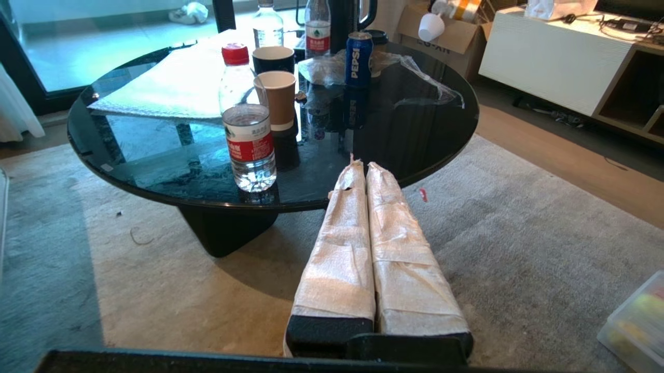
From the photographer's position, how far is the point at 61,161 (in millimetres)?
1287

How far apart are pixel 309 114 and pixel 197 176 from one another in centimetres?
28.4

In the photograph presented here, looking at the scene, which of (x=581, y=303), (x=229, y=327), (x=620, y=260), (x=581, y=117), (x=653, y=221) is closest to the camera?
(x=229, y=327)

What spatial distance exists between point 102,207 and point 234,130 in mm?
914

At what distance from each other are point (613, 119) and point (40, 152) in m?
2.30

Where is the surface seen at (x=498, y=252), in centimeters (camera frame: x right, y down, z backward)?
(48.7, 17.2, -97.6)

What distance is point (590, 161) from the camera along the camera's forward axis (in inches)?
53.00

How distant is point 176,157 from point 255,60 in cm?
27.4

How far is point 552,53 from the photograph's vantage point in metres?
1.43

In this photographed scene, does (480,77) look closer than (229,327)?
No

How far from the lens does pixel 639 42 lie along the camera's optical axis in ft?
3.92

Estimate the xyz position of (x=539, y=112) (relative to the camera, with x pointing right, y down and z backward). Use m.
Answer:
(1.031, -0.398, -1.649)

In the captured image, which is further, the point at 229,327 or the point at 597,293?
the point at 597,293

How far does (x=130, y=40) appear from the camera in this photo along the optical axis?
1.72 metres

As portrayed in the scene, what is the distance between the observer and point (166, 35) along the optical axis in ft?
5.88

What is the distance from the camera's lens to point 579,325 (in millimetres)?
809

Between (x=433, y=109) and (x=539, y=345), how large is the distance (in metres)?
0.60

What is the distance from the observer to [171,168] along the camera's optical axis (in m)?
0.55

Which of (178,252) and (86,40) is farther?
(86,40)

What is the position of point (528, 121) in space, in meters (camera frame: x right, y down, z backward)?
(0.940, -0.341, -1.587)

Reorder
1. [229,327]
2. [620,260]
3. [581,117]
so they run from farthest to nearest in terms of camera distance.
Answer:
1. [581,117]
2. [620,260]
3. [229,327]

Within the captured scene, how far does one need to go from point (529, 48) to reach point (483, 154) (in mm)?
576

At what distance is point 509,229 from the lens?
1.05m
